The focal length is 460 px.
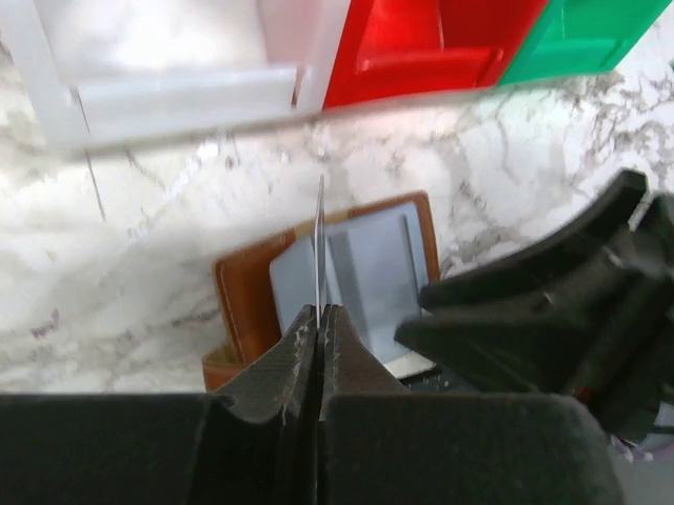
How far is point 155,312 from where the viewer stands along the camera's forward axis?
0.232m

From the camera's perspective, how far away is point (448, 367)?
0.216 m

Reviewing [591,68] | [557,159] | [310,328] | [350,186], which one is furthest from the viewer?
[557,159]

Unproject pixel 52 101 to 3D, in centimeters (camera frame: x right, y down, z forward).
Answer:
(-10.1, -5.4, 16.3)

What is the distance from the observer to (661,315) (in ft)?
0.490

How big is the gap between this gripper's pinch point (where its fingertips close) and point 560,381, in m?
0.107

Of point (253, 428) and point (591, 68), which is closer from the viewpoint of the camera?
point (253, 428)

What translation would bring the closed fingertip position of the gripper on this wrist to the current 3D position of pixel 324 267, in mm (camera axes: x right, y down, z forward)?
(-3, -12, 112)

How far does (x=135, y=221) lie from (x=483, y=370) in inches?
7.07

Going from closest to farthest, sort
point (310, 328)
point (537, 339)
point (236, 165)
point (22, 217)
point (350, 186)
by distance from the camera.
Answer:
point (310, 328) < point (537, 339) < point (22, 217) < point (236, 165) < point (350, 186)

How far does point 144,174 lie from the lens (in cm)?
22.3

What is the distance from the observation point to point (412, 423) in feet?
0.106

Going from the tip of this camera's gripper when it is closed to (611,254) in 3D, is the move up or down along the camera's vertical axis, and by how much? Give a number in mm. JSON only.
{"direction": "up", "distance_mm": 20}

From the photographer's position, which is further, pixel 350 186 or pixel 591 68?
pixel 591 68

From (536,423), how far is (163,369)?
23.5 centimetres

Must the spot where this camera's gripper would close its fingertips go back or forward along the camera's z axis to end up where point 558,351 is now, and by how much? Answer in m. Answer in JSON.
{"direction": "forward", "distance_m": 0.028}

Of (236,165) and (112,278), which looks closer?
(112,278)

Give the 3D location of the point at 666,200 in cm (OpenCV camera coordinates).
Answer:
(12.9, -2.0, 17.4)

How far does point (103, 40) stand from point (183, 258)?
0.350 feet

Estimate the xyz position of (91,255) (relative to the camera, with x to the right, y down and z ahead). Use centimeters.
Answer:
(-11.6, 0.1, 21.6)

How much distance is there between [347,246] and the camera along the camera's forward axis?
0.266 m

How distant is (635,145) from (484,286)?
11.07 inches

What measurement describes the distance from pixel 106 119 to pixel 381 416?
186 mm

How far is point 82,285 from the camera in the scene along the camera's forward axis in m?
0.216

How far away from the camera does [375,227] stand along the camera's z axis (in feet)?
0.893

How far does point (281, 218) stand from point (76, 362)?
0.407ft

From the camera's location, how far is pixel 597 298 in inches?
6.22
